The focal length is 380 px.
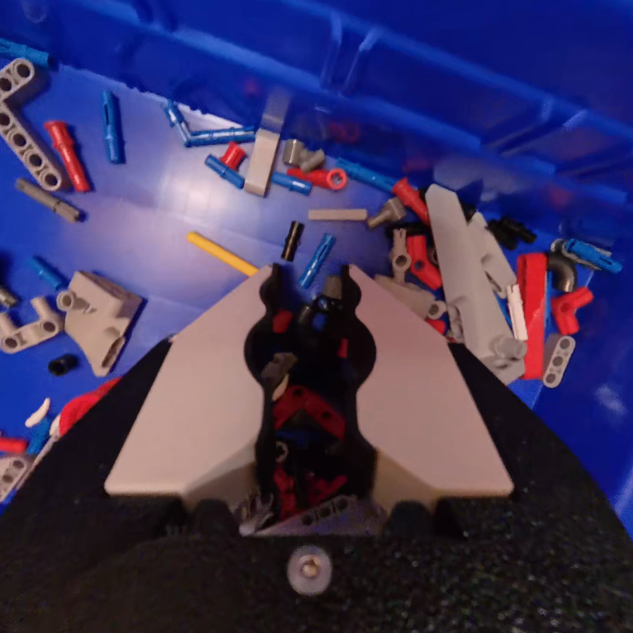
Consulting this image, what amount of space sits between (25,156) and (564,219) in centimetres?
19.4

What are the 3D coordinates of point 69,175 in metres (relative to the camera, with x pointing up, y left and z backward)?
(0.052, 0.090, -0.137)

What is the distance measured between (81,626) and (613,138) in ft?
0.41

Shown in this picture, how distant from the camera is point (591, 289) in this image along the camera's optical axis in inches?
6.41

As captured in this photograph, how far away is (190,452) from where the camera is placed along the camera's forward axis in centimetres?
7.0

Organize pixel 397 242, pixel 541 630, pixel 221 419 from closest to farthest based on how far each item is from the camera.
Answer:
pixel 541 630 → pixel 221 419 → pixel 397 242

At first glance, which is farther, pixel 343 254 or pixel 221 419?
pixel 343 254

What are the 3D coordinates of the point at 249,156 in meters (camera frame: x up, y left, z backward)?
(0.062, 0.026, -0.144)

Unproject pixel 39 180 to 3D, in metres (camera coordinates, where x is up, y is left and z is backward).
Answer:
(0.049, 0.099, -0.134)

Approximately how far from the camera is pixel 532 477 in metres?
0.07

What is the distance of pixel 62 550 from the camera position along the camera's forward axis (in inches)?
2.20

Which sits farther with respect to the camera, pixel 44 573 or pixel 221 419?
pixel 221 419

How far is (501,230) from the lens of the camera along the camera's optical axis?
15.2 centimetres

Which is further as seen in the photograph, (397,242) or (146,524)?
(397,242)

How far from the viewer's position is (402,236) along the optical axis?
0.15 metres

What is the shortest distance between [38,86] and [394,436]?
0.17m

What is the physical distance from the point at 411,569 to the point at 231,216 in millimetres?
131

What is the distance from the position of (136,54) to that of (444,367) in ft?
0.41

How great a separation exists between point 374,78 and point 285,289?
0.09 meters

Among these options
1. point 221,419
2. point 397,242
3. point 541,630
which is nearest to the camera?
point 541,630

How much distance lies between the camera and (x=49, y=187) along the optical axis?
0.443 ft

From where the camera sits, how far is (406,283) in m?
0.15

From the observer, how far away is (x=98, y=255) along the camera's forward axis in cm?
14.8
